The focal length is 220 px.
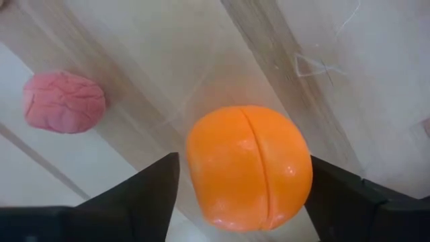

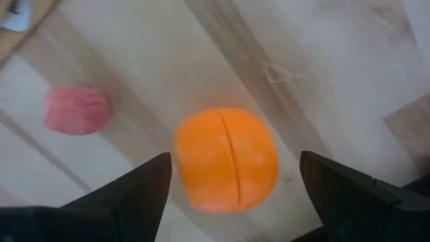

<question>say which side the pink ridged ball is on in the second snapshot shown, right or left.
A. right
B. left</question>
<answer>B</answer>
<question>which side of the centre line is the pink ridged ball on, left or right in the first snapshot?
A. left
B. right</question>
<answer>A</answer>
